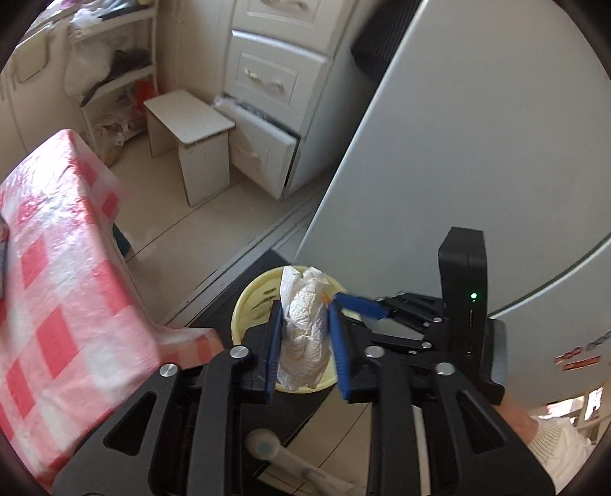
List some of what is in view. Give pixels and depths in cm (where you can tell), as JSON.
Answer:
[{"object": "white stool", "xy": [191, 134], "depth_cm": 51.9}, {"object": "pale yellow bin", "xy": [244, 313], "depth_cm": 36.9}, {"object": "crumpled white tissue", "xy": [304, 340], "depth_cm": 10.4}, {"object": "grey fridge door", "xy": [477, 153], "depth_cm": 21.5}, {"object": "red-checked cloth", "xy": [57, 275]}]

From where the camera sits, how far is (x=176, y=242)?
24.44 inches

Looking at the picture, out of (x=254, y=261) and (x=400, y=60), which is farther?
(x=254, y=261)

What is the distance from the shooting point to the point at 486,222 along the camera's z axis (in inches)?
10.09

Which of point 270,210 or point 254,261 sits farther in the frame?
point 270,210

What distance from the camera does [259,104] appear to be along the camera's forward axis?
541 millimetres

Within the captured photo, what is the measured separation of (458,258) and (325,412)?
0.607 meters

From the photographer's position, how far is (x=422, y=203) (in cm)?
30.7

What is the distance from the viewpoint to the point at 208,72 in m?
0.558

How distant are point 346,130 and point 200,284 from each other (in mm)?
630

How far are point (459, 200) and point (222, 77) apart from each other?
2.308ft

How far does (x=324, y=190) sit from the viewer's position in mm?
856

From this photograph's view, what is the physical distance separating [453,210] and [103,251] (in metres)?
0.428

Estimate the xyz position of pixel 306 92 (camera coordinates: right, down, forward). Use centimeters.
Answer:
(0.7, -34.6, 44.3)

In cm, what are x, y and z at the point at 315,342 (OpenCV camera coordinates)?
(0.6, 4.5, 10.4)

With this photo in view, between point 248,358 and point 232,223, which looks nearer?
point 248,358

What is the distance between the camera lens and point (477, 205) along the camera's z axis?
0.252 m

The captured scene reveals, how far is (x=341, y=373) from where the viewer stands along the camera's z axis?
70 mm
